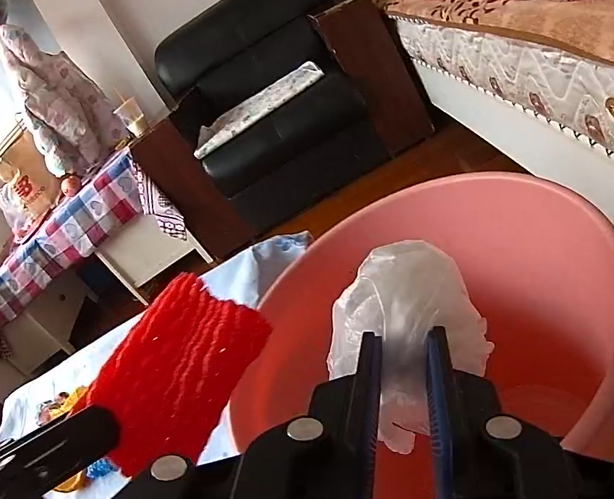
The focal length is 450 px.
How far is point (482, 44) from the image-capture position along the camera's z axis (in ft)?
2.448

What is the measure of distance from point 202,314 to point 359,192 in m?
1.292

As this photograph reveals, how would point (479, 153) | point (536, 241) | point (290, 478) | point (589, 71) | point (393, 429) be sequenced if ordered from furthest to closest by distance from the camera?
point (479, 153) > point (589, 71) > point (536, 241) > point (393, 429) > point (290, 478)

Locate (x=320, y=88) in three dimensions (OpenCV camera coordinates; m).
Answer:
(0.028, -0.495, 1.321)

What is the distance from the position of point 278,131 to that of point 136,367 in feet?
4.134

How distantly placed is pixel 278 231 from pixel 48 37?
60.44 inches

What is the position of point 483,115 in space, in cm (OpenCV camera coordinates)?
(41.6, -32.5, 97.8)

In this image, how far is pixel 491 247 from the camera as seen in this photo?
0.914 ft

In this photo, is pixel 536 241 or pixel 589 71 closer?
pixel 536 241

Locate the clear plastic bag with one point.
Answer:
(406,301)

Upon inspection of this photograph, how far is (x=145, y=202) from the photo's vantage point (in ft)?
4.837

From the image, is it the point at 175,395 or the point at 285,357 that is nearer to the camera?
the point at 175,395

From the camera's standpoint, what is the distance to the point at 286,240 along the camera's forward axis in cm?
39.9

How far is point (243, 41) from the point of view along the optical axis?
169.4 cm

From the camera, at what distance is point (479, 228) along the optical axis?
0.274m

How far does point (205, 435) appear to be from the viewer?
155mm

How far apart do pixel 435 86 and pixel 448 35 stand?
0.360 metres

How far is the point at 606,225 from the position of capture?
0.559ft
